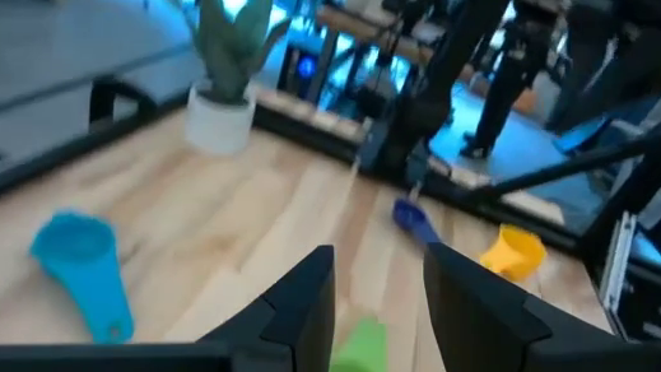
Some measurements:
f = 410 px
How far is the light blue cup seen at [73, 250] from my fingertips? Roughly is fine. 14 in.
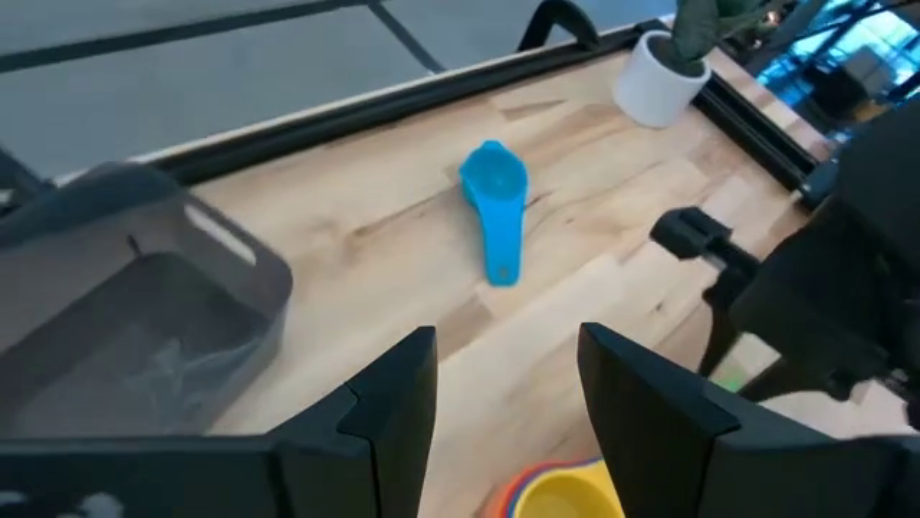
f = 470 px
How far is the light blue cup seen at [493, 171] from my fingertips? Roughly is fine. 14 in.
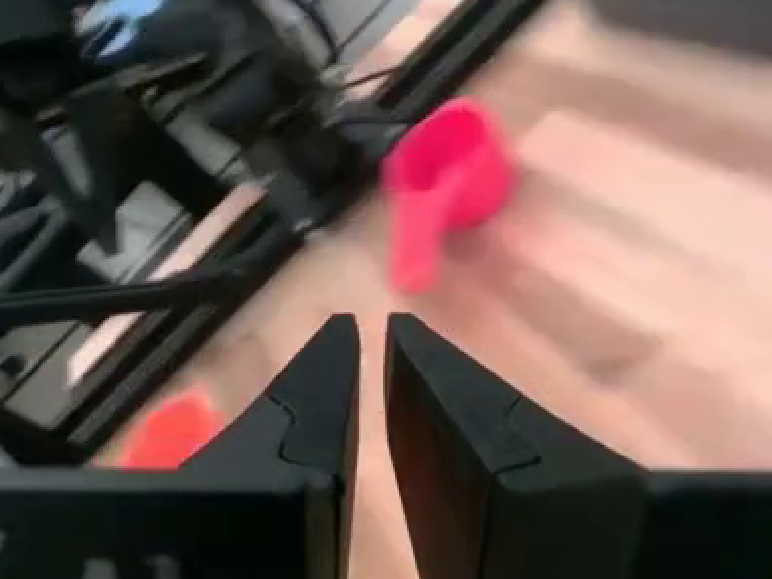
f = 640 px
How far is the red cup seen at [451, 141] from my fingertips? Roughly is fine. 14 in.
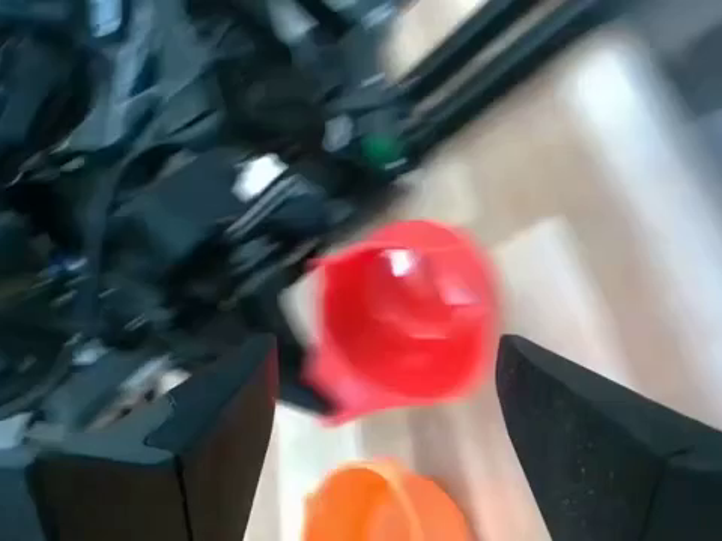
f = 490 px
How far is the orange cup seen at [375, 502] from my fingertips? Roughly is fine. 9 in.
